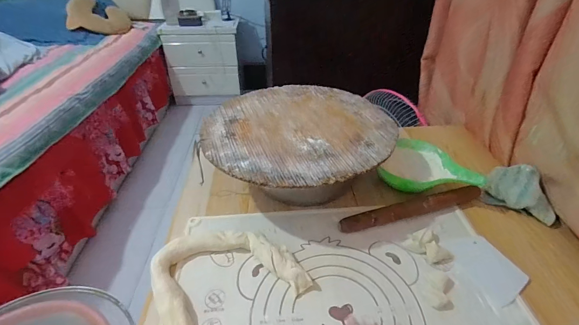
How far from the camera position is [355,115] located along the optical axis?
2.046 feet

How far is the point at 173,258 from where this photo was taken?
0.491 metres

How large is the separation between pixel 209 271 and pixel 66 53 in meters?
1.477

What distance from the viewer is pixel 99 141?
1248 millimetres

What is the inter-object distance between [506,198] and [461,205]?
3.72 inches

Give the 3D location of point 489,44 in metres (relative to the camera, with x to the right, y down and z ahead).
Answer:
(0.437, -0.258, 0.681)

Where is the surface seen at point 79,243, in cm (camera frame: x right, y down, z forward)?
(-74.0, 28.6, 110.1)

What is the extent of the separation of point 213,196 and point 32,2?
204.2 cm

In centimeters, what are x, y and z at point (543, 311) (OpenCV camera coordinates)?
(35.6, 20.9, 43.7)

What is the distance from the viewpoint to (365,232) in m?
0.539

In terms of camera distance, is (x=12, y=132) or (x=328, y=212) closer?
(x=328, y=212)

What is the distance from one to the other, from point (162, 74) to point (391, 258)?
1.785 metres

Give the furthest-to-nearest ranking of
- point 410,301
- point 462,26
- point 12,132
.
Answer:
point 12,132 → point 462,26 → point 410,301

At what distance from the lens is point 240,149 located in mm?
537

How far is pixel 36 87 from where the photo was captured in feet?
3.808

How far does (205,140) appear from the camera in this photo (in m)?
0.569

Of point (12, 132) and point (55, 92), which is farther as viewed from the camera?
point (55, 92)

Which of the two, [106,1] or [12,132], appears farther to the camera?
[106,1]

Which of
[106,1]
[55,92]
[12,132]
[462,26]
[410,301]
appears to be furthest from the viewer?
[106,1]

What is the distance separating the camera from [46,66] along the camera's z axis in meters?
1.316

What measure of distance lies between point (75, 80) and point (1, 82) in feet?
0.794

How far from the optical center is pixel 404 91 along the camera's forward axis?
106.8 centimetres

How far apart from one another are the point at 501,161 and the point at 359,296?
0.490 metres
